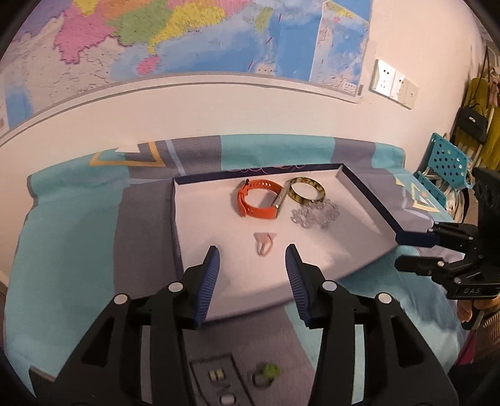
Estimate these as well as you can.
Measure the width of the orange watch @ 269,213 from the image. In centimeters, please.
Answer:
5.9
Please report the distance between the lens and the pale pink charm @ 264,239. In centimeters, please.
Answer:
22.1
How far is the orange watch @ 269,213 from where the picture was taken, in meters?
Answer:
0.237
